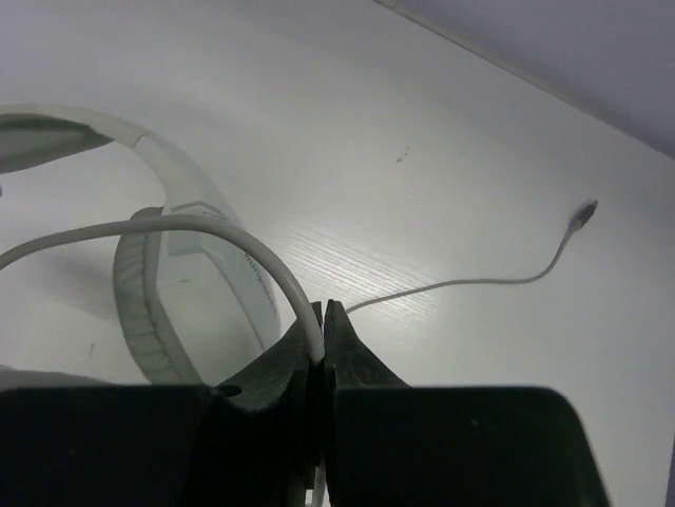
The spot at [577, 306] is at a depth of 20.6 inches.
The plug located at [583, 214] is at a depth of 21.7 inches.
Seen from the camera, the spot at [619, 196] lies at a depth of 22.6 inches.
The spot at [515, 173] lies at roughly 21.2 inches from the camera.
Of the spot at [228, 89] and the spot at [554, 163], the shallower in depth is the spot at [228, 89].
The range from the camera to the spot at [451, 203] is 20.0 inches.
The camera depth at the spot at [383, 99] is 20.2 inches.
